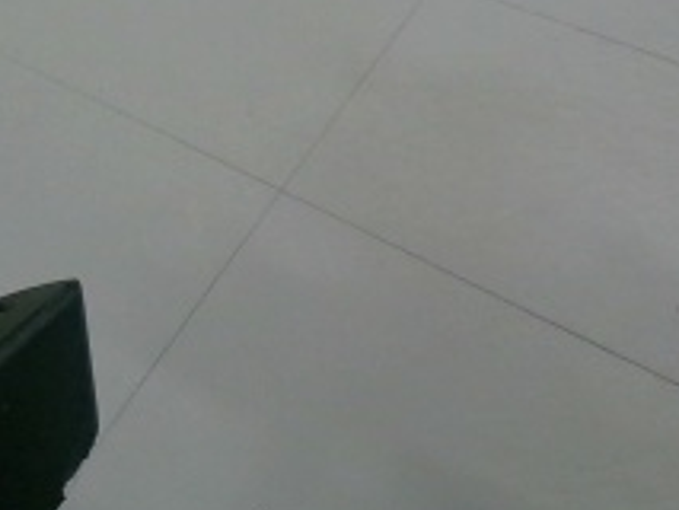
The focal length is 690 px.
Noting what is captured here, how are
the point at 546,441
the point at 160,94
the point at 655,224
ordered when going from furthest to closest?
the point at 160,94
the point at 655,224
the point at 546,441

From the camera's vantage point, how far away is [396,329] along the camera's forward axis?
0.180m

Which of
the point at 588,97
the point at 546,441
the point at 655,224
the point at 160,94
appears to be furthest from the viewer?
the point at 160,94

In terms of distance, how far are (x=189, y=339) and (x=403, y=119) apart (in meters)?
0.089

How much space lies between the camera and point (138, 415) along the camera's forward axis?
17.9cm

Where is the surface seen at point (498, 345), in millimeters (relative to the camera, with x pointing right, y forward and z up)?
(41, 174, -23)

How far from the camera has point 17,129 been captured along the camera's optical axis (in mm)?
227

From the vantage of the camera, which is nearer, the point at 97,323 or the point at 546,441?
the point at 546,441

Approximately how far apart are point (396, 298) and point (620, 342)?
0.057 meters

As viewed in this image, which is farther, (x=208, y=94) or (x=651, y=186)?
(x=208, y=94)

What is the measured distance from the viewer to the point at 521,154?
7.79 inches

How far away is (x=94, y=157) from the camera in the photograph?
0.218 metres

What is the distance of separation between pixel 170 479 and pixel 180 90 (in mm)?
121

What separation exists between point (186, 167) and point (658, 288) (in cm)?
13.8

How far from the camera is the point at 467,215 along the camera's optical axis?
0.192 meters

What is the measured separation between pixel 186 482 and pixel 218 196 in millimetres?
82

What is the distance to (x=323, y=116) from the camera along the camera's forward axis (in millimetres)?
213

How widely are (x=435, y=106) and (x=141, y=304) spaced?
10.3cm

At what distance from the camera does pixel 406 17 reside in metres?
0.226

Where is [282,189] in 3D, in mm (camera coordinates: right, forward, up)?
(-17, 203, 19)

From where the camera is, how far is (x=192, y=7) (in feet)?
0.788

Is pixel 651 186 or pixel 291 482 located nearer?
pixel 291 482

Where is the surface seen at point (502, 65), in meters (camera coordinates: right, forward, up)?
(0.050, 0.213, 0.058)
